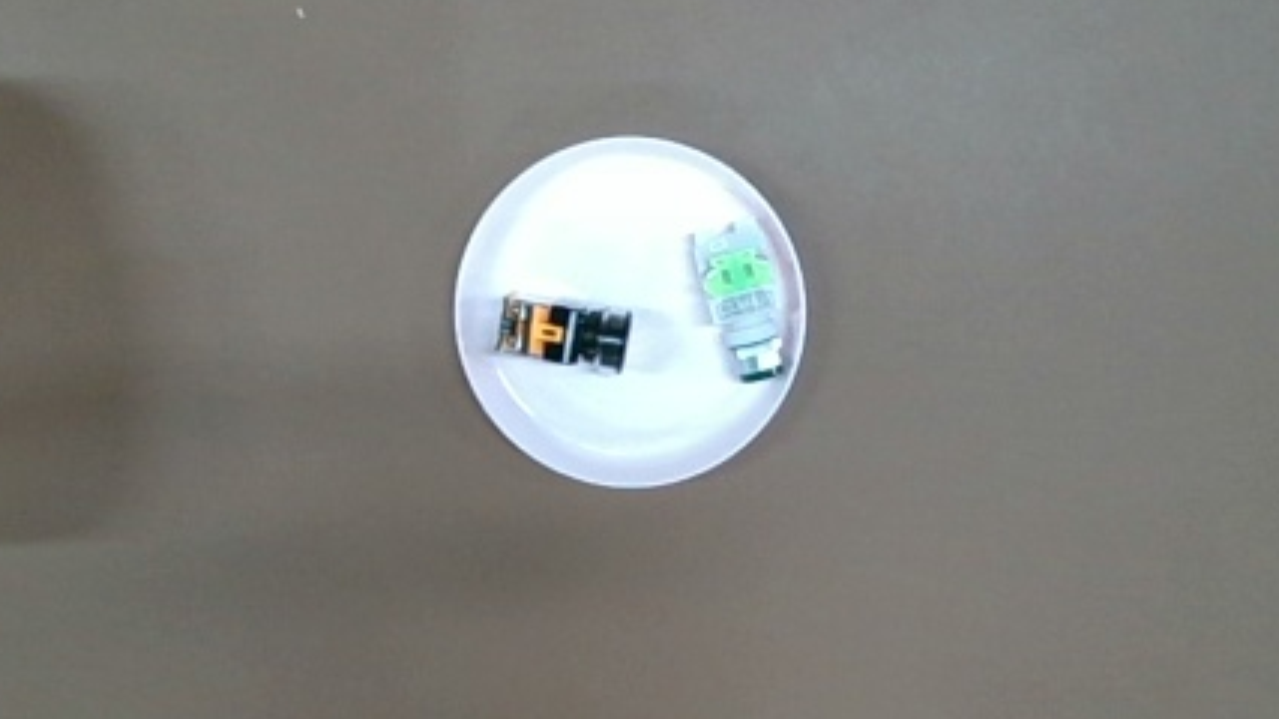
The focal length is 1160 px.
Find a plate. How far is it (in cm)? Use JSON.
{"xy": [597, 226], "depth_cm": 61.1}
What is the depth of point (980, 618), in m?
0.644
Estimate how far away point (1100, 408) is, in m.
0.621
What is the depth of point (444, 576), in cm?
65.5
